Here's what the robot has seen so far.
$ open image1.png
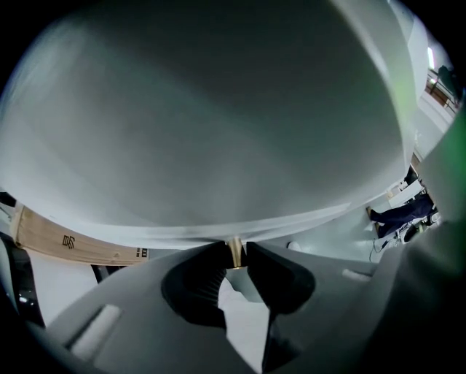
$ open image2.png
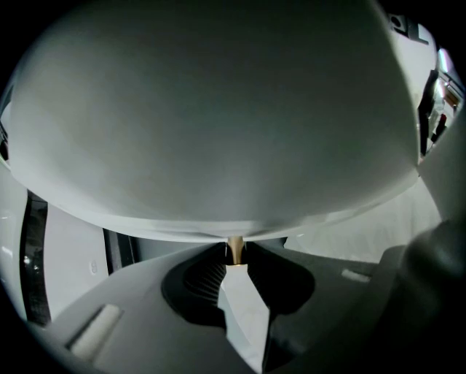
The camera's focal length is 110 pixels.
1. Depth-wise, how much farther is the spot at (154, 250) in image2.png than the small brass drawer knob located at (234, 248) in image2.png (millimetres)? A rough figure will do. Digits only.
449
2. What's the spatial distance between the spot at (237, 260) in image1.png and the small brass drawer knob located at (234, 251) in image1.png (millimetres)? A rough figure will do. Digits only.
9
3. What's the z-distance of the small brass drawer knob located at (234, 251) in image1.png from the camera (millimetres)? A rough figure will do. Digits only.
95
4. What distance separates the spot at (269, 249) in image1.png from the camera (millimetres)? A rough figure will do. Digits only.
76
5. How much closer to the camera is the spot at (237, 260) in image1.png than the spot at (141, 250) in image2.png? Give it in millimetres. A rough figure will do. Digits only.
428
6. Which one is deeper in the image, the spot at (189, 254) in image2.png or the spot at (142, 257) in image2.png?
spot at (142, 257) in image2.png
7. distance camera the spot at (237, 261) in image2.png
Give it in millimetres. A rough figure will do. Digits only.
92
